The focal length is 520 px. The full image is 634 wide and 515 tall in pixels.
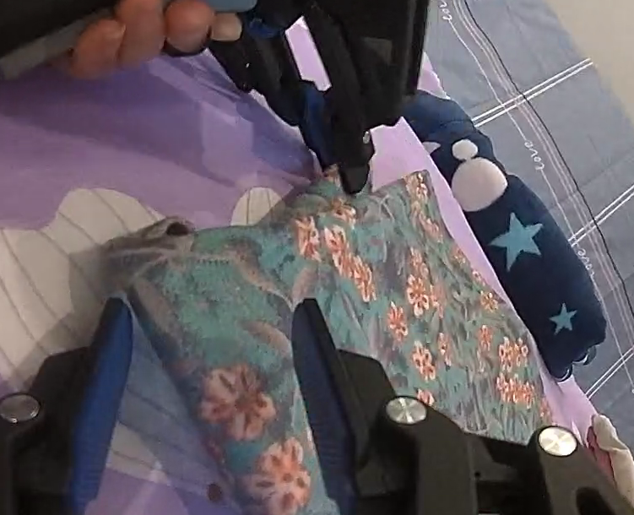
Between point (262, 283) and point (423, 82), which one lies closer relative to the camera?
point (262, 283)

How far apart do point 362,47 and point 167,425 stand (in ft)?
0.43

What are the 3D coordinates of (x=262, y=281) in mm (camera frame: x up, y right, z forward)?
(-7, -15, 144)

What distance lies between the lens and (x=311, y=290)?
16.5 centimetres

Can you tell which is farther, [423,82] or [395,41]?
[423,82]

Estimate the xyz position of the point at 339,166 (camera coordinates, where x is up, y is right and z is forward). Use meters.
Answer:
(0.040, 0.011, 0.231)

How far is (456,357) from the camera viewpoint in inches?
10.12

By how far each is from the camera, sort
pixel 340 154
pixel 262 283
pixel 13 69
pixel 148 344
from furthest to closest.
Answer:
pixel 340 154
pixel 262 283
pixel 148 344
pixel 13 69

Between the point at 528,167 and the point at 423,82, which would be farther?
the point at 528,167

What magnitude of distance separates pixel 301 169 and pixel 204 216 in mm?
81

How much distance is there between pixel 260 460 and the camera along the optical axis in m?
0.12

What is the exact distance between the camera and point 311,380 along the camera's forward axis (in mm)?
105

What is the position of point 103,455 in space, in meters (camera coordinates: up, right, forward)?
(-0.036, -0.036, 0.082)

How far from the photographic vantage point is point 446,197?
1.499 feet

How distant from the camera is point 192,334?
0.12m

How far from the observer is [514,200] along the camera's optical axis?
1.681 feet

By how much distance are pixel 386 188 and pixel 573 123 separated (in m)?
0.95

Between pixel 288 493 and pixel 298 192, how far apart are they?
134 millimetres

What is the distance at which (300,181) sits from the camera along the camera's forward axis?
0.23 m

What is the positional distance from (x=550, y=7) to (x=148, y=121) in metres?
1.27

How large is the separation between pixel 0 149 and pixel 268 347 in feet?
0.28

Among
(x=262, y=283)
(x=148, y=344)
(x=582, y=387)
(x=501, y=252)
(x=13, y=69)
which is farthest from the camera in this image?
(x=582, y=387)

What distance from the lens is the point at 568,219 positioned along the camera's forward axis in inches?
38.78
